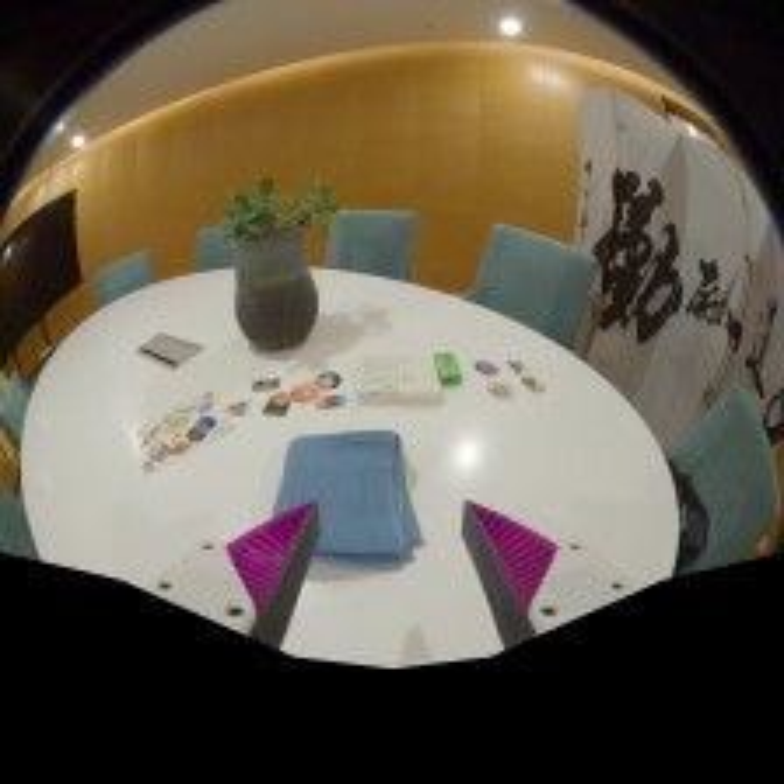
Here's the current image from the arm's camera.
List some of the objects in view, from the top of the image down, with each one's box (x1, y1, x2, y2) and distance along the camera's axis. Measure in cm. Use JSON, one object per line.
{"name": "green plant", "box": [220, 175, 340, 238], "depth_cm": 47.1}
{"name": "teal chair", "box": [326, 210, 416, 280], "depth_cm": 142.8}
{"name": "teal chair", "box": [469, 224, 595, 350], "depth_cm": 106.2}
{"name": "teal chair", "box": [196, 224, 234, 273], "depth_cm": 151.1}
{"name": "dark ceramic vase", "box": [231, 228, 318, 350], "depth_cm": 58.0}
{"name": "gray notebook", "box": [140, 332, 203, 368], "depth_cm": 69.4}
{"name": "green small box", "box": [434, 354, 462, 385], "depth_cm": 61.9}
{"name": "round colorful sticker", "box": [312, 371, 343, 388], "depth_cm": 60.5}
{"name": "round colorful sticker", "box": [486, 382, 514, 402], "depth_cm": 59.1}
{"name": "round colorful sticker", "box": [290, 385, 318, 402], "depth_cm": 57.0}
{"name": "colorful sticker sheet", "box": [136, 392, 245, 472], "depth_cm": 48.1}
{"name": "blue folded towel", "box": [273, 430, 424, 570], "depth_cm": 38.0}

